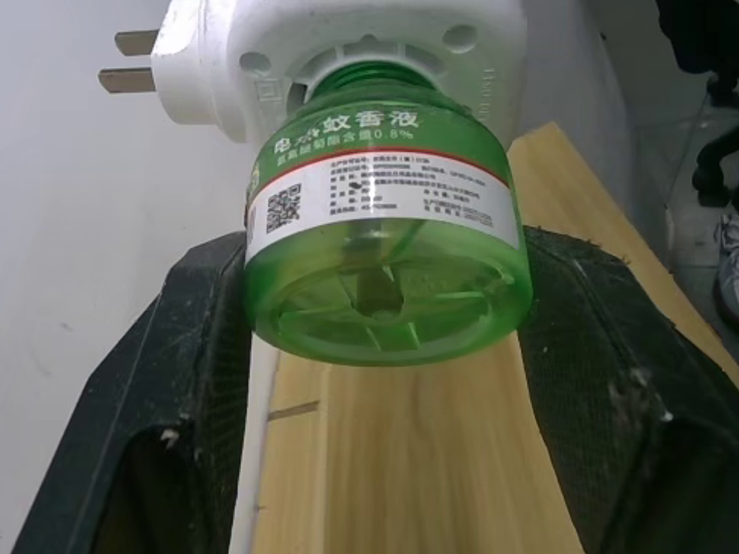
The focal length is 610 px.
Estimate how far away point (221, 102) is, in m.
0.113
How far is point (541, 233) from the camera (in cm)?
8.5
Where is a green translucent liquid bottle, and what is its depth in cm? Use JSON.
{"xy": [387, 261], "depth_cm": 7.2}
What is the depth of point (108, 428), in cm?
6.1
